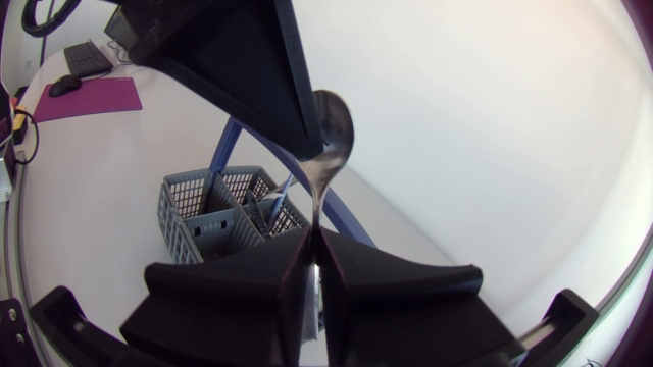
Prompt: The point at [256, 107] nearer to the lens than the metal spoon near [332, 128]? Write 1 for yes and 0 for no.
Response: 1

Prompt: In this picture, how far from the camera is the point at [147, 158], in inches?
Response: The point at [147, 158] sits about 14.6 in away.

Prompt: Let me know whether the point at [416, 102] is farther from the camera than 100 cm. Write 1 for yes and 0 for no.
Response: 0

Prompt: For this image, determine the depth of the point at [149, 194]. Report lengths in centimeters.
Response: The camera is 31.9 cm from the point at [149, 194].

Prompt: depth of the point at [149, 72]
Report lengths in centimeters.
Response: Somewhere near 64.9 cm.

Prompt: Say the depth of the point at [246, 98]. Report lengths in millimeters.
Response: Depth: 72 mm.

